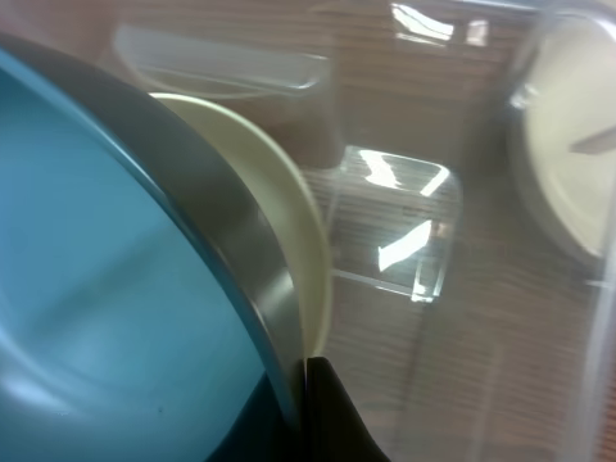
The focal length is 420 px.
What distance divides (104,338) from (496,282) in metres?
0.20

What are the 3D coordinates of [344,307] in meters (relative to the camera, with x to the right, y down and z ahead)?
(0.021, 0.045, 0.244)

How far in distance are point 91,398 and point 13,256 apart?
6.0 centimetres

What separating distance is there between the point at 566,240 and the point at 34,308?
10.20 inches

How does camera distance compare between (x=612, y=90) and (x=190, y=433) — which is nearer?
(x=190, y=433)

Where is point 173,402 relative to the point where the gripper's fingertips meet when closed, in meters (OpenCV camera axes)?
(-0.046, 0.028, 0.055)

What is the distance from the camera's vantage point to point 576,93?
0.24 m

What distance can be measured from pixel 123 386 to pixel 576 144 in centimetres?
25.8

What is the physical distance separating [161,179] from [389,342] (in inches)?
7.81

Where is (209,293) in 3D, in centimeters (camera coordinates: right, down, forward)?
(-3.2, 2.0, 13.6)

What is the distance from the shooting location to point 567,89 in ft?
0.78

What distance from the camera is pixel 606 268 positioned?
23.1 cm

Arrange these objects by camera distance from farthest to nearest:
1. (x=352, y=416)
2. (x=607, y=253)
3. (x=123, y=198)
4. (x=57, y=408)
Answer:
1. (x=607, y=253)
2. (x=57, y=408)
3. (x=123, y=198)
4. (x=352, y=416)

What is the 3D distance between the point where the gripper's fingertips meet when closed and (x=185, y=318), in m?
0.06

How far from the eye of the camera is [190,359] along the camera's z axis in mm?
147

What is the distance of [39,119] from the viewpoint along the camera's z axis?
11.7 centimetres

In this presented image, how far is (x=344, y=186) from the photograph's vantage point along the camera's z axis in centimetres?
24.9

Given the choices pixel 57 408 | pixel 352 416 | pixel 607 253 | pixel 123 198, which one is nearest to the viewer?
pixel 352 416

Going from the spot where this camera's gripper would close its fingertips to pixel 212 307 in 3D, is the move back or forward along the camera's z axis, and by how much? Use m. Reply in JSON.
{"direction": "forward", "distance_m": 0.043}

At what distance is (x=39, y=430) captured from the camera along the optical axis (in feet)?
0.49

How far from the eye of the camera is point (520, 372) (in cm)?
23.1

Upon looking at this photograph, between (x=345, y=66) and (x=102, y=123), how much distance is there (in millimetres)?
214

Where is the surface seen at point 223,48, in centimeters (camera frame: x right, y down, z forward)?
(-5.4, -11.8, 26.5)

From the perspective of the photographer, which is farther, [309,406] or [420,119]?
[420,119]

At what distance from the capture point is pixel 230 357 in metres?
0.14

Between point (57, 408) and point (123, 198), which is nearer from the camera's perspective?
point (123, 198)

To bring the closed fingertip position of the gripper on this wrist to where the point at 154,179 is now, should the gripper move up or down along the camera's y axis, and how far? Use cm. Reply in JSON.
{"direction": "up", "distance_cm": 4.3}
